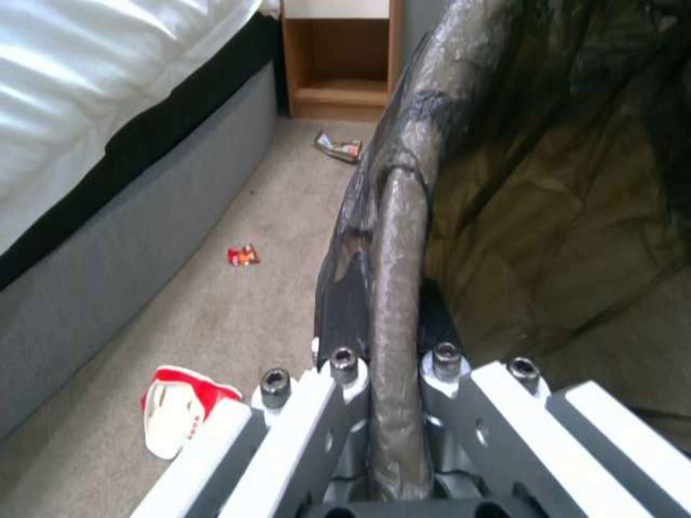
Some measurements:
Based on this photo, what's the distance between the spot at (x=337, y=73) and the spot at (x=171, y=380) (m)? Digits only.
1.244
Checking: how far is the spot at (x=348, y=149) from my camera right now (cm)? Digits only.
116.2
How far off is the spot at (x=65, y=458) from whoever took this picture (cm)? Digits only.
52.1
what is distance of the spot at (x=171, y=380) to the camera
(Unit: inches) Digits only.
22.5
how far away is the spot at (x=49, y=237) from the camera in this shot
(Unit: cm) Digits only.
54.4
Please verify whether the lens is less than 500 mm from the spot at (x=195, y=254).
No.
